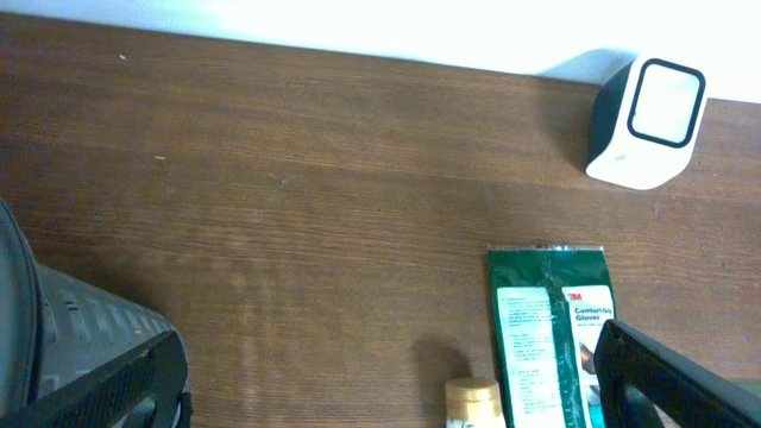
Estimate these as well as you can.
(1) what's the forward distance to the green packet at (553, 299) from the fingertips along the approach axis
Answer in mm.
Solution: 247
(2) Does the end effector have to travel left to line up with the green packet at (553, 299)?
Solution: no
